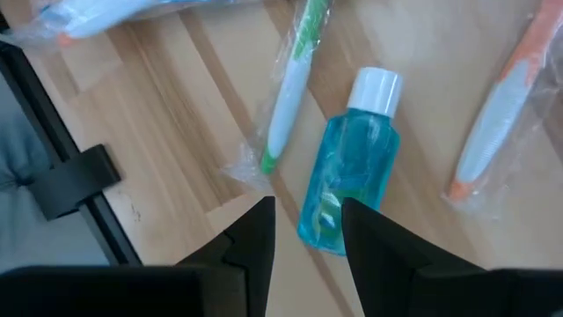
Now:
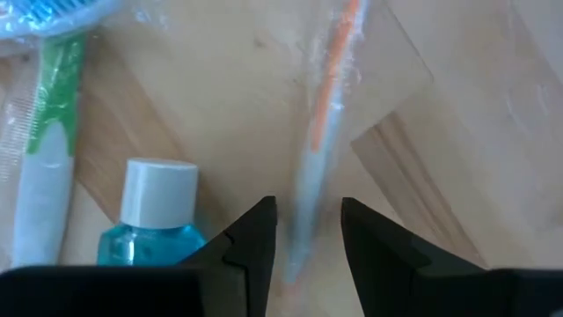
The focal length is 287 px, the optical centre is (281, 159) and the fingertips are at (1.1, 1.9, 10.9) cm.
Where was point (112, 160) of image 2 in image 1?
[332, 73]
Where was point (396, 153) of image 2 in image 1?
out of view
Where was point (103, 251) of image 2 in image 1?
[329, 130]
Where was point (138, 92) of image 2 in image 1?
[358, 27]
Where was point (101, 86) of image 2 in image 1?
[335, 21]
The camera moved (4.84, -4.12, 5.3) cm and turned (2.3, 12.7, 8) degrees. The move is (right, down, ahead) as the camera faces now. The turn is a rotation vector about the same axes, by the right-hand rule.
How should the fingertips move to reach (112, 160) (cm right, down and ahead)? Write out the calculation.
Same point in image 1: (332, 73)
Lens distortion: small
Without the rotation = (332, 73) rotated by (-2.3, -12.7, -8) degrees = (256, 84)
Disparity in x = 256 - 112 = 144 px
Pixels from centre = 256 - 281 = -25 px
Depth = (focal length · move right - pixels from centre · move ahead) / disparity = (287 · 4.84 - (-25) · 5.3) / 144 = (1389.08 - (-132.5)) / 144 = 1521.58 / 144 = 10.6 cm
Right of the camera = (x - centre x) · depth / focal length = (112 - 281) · 10.6 / 287 = -6.2 cm
Down from the camera = (y - centre y) · depth / focal length = (160 - 159) · 10.6 / 287 = 0.0 cm
Offset = (right, down, depth) - fingertips = (-6.2, 0.0, 10.6) - (1.1, 1.9, 10.9) = (-7.3, -1.9, -0.3) cm
Between the fingers? no
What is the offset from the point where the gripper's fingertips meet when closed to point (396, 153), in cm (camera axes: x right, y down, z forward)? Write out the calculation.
Same point in image 1: out of view, so can't triangulate
Estimated depth ≈ 11.1 cm
Right of the camera = (x - centre x) · depth / focal length = (396 - 281) · 11.1 / 287 = 4.4 cm
Down from the camera = (y - centre y) · depth / focal length = (153 - 159) · 11.1 / 287 = -0.2 cm
Offset = (right, down, depth) - fingertips = (4.4, -0.2, 11.1) - (1.1, 1.9, 10.9) = (3.3, -2.1, 0.2) cm
Between the fingers? no
